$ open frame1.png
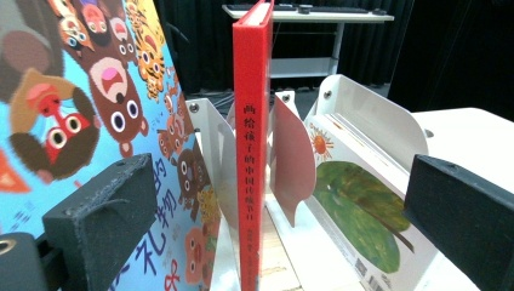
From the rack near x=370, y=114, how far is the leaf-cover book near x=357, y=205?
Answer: 3.5 in
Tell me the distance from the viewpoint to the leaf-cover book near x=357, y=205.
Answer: 10.1 in
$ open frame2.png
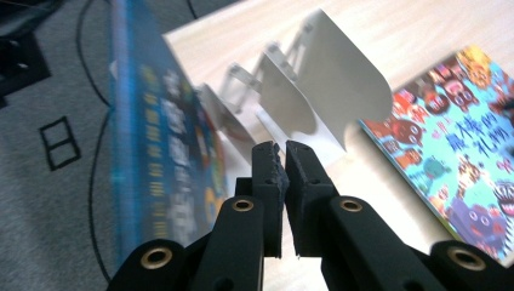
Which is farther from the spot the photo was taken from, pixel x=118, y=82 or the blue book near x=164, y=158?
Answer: The blue book near x=164, y=158
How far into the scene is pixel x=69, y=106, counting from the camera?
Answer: 43.6 in
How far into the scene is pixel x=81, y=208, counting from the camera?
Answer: 38.7 in
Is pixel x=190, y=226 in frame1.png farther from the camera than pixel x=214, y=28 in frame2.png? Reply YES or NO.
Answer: NO
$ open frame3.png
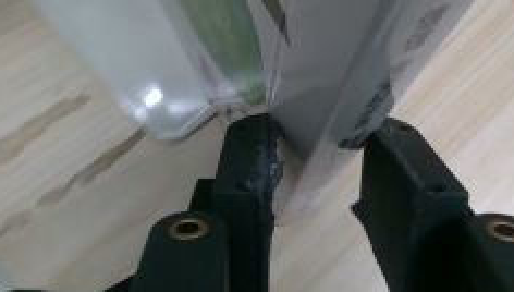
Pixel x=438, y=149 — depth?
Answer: 6.6 in
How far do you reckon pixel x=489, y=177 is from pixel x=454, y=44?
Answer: 2.2 in
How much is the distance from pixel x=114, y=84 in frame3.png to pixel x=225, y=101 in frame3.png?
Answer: 1.7 in
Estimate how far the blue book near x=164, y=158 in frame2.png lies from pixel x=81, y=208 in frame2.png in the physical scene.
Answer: 41.9 in
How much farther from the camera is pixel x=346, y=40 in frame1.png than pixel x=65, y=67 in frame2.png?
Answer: 49.4 in
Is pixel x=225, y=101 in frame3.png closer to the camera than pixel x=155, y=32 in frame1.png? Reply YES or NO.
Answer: YES
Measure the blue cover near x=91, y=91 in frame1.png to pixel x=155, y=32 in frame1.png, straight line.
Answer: 4.0 in
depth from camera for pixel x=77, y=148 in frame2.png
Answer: 41.4 in
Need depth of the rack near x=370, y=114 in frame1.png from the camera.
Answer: 10.0 in
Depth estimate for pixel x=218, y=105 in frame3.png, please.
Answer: 6.4 in
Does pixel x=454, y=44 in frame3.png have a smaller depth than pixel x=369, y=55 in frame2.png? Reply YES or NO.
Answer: YES
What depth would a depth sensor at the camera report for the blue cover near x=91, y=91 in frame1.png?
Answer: 5.0 in
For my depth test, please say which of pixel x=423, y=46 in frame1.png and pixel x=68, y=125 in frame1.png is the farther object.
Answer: Pixel x=423, y=46 in frame1.png
